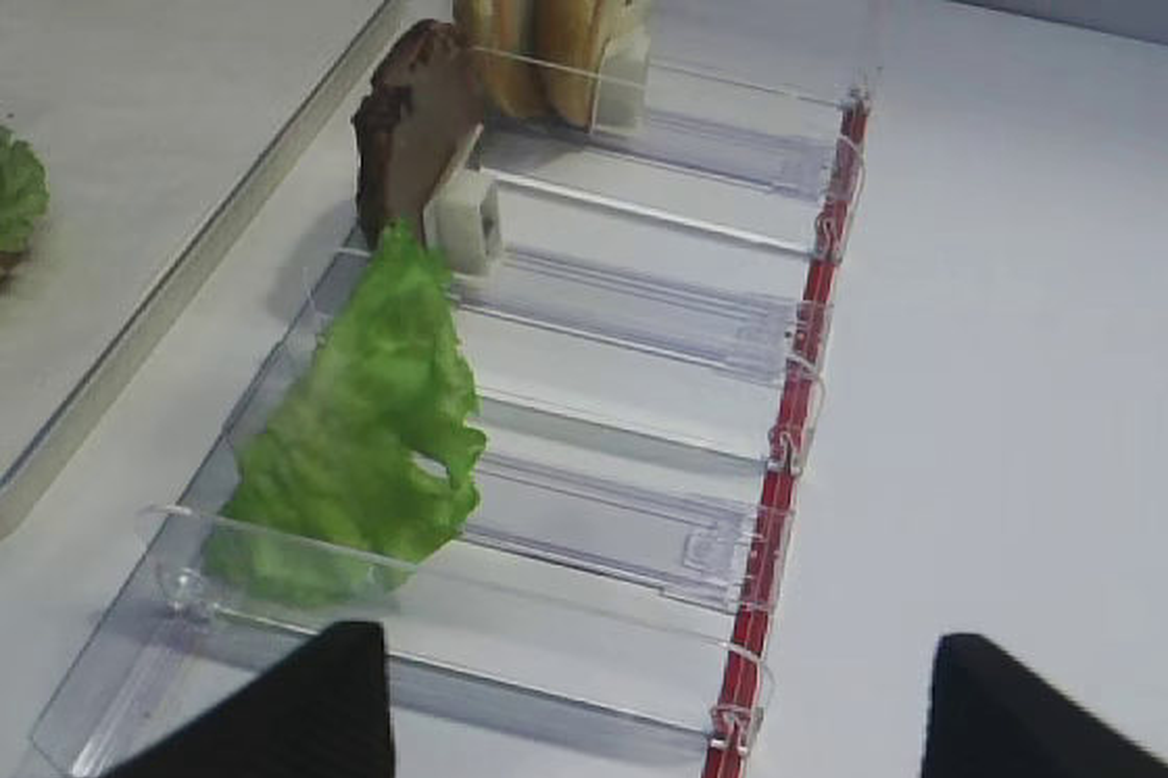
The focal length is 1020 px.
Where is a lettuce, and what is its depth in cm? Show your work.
Position in the image: (359, 464)
Opposite edges: (290, 388), (475, 510)
Size in the image = √((475 - 290)² + (510 - 388)²) = 222 px
Real size ≈ 6.6 cm
Distance from the camera = focal length × real size / size in the image = 1020 × 6.6 / 222 = 30.3 cm
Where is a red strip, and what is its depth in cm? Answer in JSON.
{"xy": [724, 766], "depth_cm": 29.5}
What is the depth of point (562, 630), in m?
0.316
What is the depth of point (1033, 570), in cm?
34.8
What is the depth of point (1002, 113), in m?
0.511
